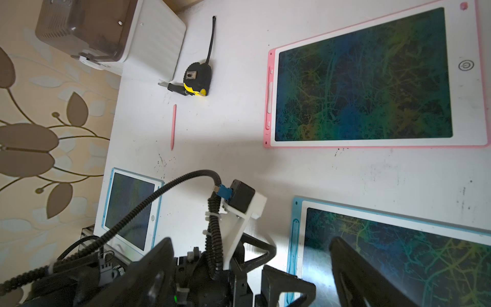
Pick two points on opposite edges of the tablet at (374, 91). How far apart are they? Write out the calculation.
Actual span ≈ 18.8 cm
Opposite edges: (374, 19), (375, 146)
Apparent span = √((375 - 374)² + (146 - 19)²) = 127 px
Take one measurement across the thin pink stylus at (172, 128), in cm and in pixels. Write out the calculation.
Actual span ≈ 11.9 cm
Opposite edges: (171, 150), (174, 104)
Apparent span = √((174 - 171)² + (150 - 104)²) = 46 px
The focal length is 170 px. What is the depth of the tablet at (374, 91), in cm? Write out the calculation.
Depth = focal length · actual span / apparent span = 170 · 18.8 / 127 = 25.2 cm
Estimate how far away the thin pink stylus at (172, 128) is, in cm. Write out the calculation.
Depth = focal length · actual span / apparent span = 170 · 11.9 / 46 = 44.0 cm
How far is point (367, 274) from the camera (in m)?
0.072
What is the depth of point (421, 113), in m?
0.227
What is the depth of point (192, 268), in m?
0.198
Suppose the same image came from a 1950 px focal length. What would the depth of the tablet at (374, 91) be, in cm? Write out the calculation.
Depth = focal length · actual span / apparent span = 1950 · 18.8 / 127 = 288.7 cm
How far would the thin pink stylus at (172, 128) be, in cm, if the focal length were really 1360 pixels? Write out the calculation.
Depth = focal length · actual span / apparent span = 1360 · 11.9 / 46 = 351.8 cm
